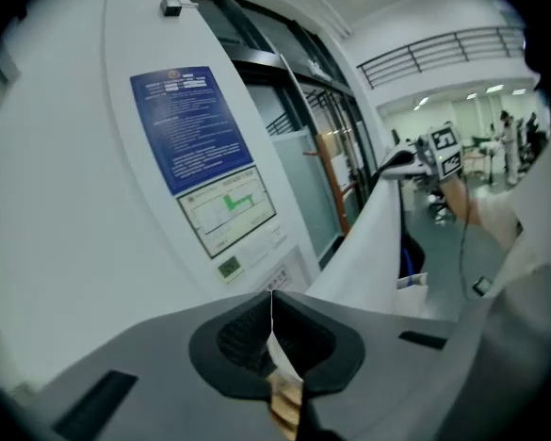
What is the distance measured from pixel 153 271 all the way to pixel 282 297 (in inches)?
15.90

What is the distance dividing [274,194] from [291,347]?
1.728ft

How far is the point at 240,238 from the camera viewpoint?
0.471 metres

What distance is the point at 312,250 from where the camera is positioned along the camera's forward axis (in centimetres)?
75.7

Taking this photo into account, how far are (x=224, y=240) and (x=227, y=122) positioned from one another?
411 millimetres

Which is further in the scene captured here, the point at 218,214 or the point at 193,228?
the point at 218,214

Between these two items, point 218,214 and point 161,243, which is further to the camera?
point 218,214

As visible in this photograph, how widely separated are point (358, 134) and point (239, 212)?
2991 mm

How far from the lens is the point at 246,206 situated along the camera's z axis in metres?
0.486

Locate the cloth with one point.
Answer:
[371,242]

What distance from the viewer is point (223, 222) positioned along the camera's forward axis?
434 millimetres

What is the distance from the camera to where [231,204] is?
451 mm

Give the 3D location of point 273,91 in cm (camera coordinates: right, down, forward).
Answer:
(-0.9, -133.2, 118.5)

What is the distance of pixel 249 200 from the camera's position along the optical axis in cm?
49.4

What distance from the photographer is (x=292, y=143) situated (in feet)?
4.002

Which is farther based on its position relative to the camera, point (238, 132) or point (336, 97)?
point (336, 97)

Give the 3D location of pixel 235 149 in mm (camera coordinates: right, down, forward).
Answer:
(-136, -248, 457)

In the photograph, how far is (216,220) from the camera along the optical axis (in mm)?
420
